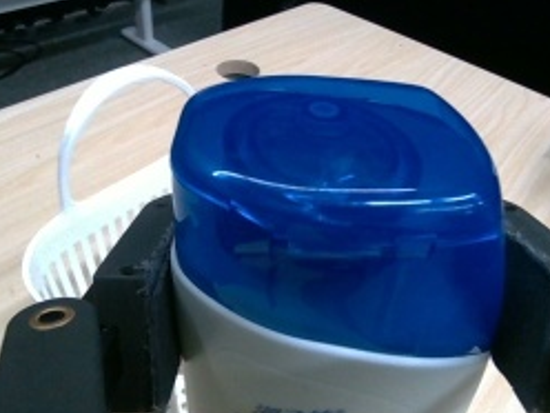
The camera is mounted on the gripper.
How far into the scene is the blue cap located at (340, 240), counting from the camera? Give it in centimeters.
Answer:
About 6.6cm.
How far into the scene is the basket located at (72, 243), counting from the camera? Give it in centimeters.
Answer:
About 23.3cm.
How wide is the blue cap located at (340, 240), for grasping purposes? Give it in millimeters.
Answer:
About 48mm.
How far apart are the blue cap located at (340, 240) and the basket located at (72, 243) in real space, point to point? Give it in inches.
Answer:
About 8.0in.
